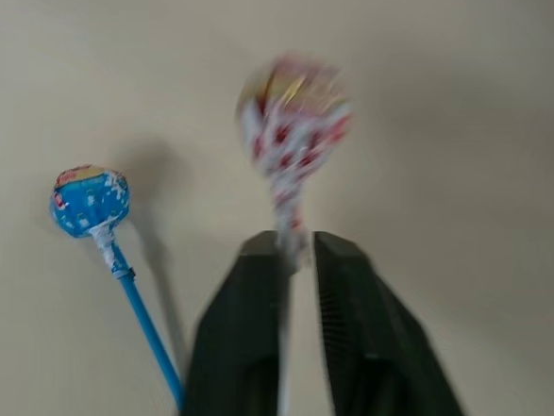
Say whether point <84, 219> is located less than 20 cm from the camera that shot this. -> Yes.
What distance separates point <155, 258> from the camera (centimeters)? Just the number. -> 14.4
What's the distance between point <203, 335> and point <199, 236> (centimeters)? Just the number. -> 8.2
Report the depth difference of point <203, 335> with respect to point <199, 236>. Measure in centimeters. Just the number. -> -7.9
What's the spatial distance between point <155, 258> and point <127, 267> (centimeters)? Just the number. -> 1.2
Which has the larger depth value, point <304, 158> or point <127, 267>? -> point <127, 267>
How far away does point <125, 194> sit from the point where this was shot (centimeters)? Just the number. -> 13.7
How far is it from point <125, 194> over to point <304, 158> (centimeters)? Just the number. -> 7.9
